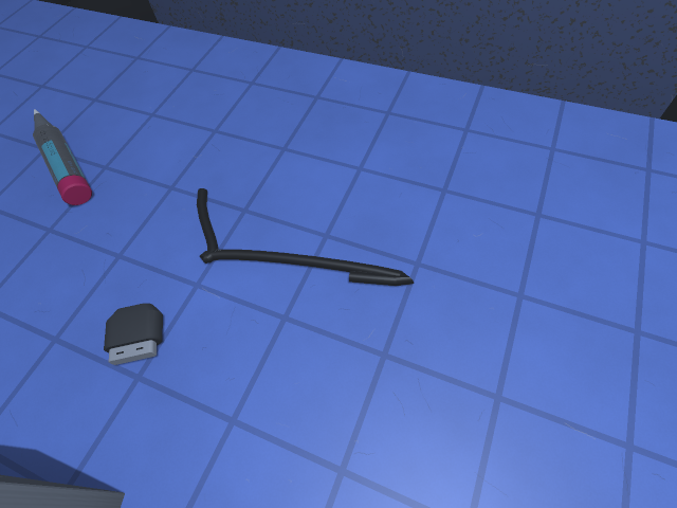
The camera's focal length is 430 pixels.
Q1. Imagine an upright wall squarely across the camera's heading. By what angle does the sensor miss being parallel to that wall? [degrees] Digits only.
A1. 58

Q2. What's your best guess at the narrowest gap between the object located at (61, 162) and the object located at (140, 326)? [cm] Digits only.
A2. 9.5

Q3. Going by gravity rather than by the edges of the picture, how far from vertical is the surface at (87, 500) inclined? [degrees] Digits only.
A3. 0

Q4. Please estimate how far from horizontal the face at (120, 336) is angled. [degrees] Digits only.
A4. 0

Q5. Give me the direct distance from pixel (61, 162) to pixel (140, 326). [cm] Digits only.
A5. 14.0

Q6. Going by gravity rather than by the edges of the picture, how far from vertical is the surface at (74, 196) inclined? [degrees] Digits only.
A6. 0

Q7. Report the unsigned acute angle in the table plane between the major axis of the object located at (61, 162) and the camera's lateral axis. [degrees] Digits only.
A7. 54

